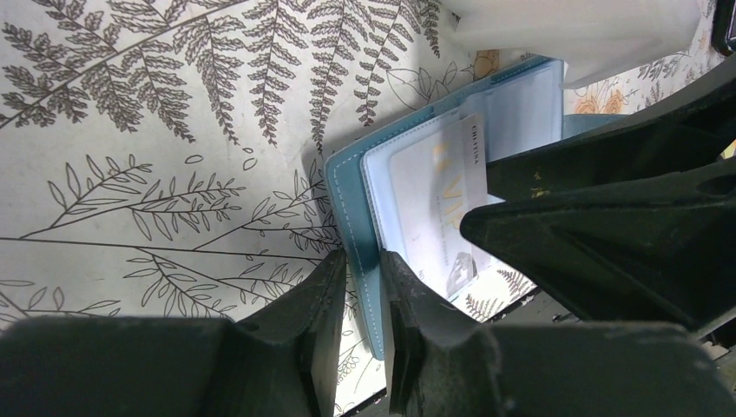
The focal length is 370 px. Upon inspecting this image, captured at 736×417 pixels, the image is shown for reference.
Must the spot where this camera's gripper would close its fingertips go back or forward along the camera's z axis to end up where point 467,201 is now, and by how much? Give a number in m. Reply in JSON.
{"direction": "forward", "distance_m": 0.024}

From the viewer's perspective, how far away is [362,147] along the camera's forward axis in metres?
0.132

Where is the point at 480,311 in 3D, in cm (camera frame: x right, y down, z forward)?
(6.9, 6.1, 23.2)

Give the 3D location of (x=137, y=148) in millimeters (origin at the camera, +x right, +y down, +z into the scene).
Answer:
(-63, -18, 101)

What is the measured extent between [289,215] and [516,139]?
0.124 m

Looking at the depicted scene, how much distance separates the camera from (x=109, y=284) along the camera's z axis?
10.5 cm

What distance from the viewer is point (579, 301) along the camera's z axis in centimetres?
13.4

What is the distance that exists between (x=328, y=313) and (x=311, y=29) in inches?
3.53

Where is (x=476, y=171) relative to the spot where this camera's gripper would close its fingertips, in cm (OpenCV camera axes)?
(5.1, -3.8, 2.2)

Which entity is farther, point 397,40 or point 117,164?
point 397,40

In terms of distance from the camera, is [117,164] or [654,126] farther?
[654,126]

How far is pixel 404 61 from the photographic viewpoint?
147 mm

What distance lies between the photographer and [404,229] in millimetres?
152

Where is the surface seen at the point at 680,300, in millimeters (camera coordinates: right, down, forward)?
(98, 28, 117)

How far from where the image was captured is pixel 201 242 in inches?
4.63

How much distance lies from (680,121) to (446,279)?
0.111 metres

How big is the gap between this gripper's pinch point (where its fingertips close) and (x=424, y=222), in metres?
0.031

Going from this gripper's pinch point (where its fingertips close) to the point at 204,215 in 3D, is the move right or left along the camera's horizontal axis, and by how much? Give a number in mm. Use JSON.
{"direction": "left", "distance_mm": 49}

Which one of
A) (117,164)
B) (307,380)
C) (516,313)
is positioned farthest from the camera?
(516,313)

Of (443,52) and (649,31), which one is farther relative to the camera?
(443,52)

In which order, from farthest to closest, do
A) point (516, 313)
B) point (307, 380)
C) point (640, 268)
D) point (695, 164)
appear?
point (516, 313), point (695, 164), point (640, 268), point (307, 380)

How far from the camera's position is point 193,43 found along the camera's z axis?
10.2 cm

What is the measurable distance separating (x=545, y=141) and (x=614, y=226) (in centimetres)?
10.1

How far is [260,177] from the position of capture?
0.124 meters

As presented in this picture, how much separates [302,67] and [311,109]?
1.4cm

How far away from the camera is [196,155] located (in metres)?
0.110

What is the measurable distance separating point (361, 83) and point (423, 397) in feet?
0.364
